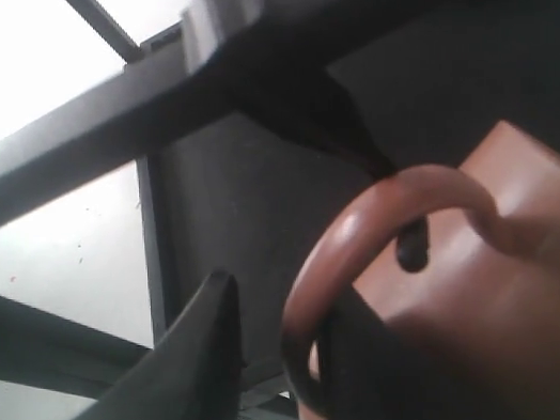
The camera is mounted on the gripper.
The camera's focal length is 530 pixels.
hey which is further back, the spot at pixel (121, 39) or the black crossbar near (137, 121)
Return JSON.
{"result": "spot at pixel (121, 39)"}
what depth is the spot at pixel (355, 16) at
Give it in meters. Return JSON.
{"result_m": 0.072}
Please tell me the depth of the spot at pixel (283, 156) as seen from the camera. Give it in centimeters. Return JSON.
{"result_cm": 25.6}
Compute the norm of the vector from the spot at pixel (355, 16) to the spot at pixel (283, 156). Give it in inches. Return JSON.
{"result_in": 7.2}
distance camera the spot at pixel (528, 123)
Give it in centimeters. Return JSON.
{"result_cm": 22.2}
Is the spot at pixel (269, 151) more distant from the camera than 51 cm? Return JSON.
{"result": false}
